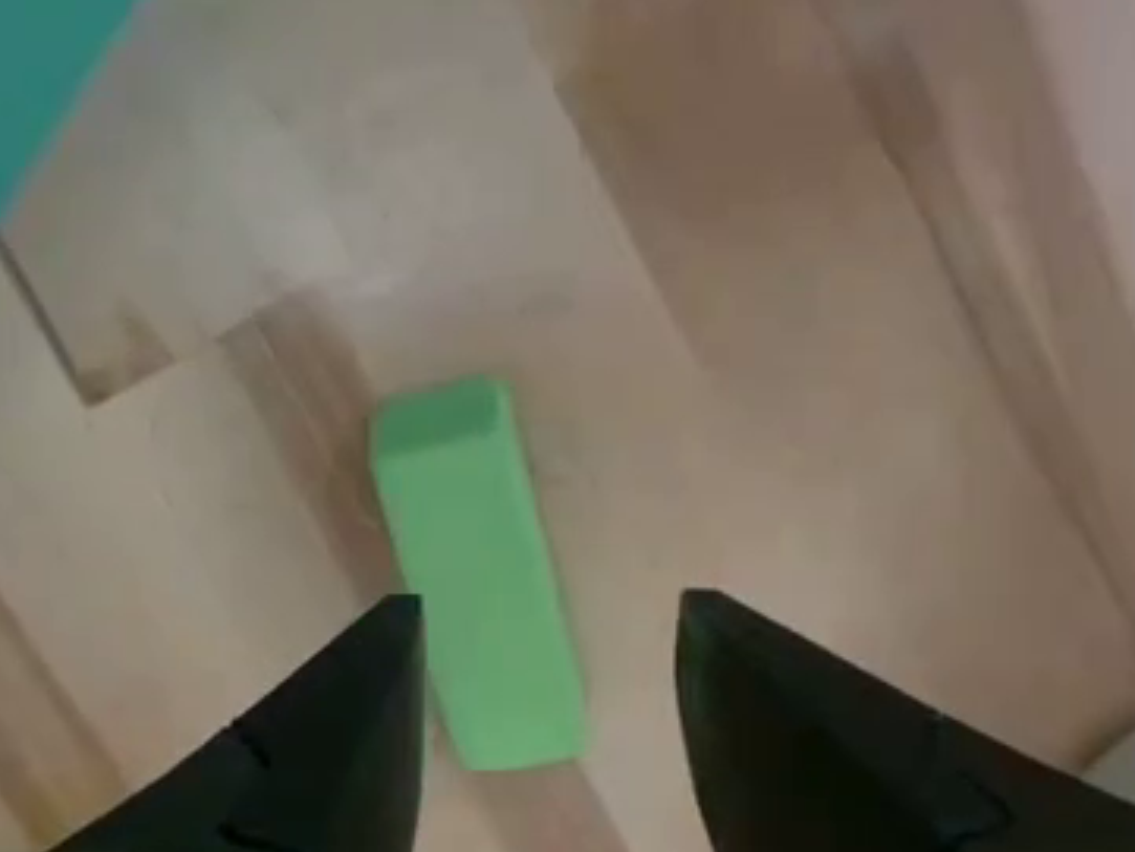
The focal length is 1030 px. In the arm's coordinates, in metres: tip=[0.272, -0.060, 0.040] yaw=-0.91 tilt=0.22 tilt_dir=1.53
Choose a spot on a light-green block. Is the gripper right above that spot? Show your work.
Light-green block: pixel (479, 614)
Spot straight below the gripper: (596, 521)
Offset right in the picture ≈ -0.017 m
Offset up in the picture ≈ -0.012 m
Picture right, in the arm's axes = (cos(yaw), sin(yaw)) = (cos(-0.91), sin(-0.91)) = (0.614, -0.790)
Picture up, in the arm's axes = (-sin(yaw), cos(yaw)) = (0.790, 0.614)
Move = offset right × picture right + offset up × picture up = -0.017 × (0.614, -0.790) + (-0.012) × (0.790, 0.614) = (-0.020, 0.006) m
Goal = tip + move = (0.272, -0.060) + (-0.020, 0.006) = (0.252, -0.054) m
Distance to move = √((-0.020)² + 0.006²) = 0.021 m
Lined up (within 0.02 m)? 0.021 ≥ 0.02, so no
